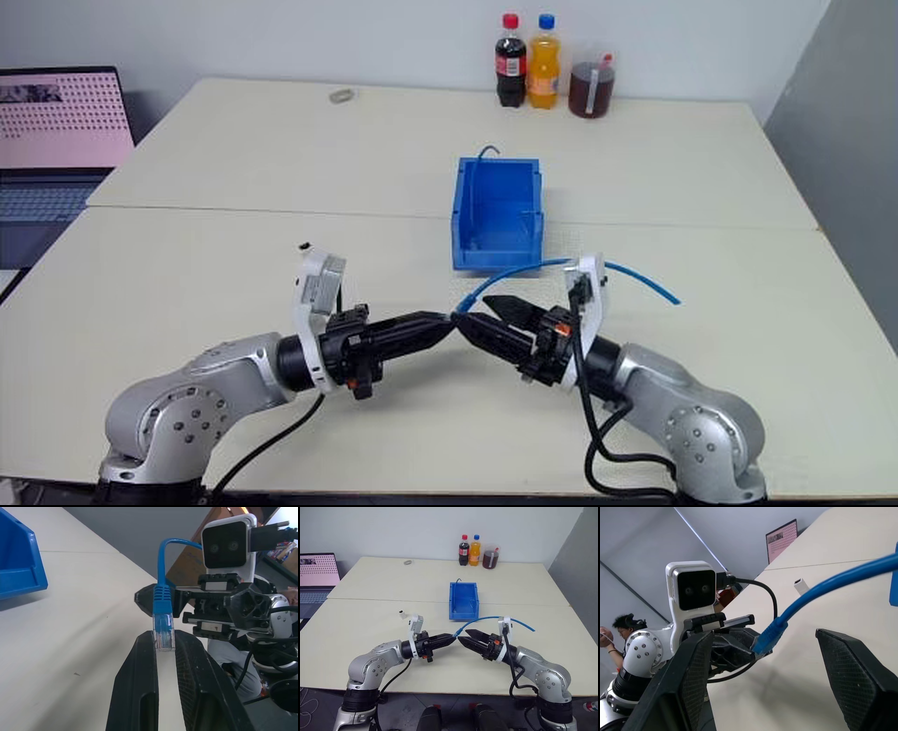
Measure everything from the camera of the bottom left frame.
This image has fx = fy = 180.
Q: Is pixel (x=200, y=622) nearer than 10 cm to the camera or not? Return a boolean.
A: False
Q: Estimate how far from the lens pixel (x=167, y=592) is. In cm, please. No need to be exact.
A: 11
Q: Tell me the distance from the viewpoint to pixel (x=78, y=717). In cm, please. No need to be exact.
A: 16
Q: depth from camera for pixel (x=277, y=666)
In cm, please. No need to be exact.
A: 26
